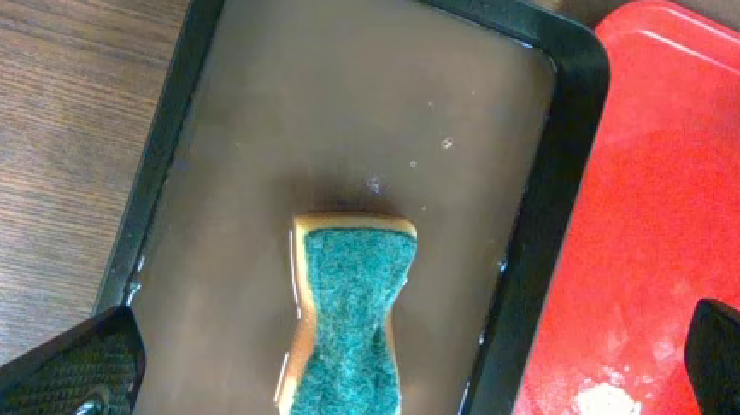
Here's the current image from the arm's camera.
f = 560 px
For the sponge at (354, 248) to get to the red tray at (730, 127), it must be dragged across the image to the right.
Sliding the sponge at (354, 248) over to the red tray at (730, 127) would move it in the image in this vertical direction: up.
